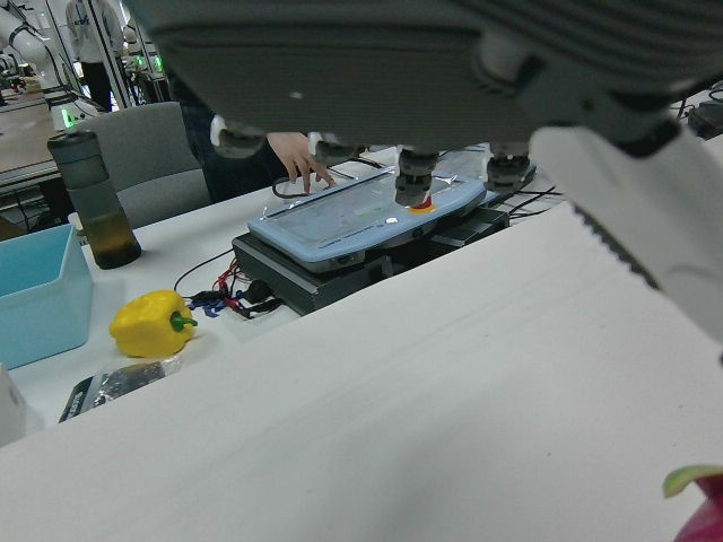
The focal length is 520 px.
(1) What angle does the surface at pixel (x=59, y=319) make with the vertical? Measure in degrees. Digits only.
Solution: 18
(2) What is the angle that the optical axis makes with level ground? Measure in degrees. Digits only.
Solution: 26
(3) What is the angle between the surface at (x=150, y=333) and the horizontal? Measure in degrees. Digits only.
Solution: 87
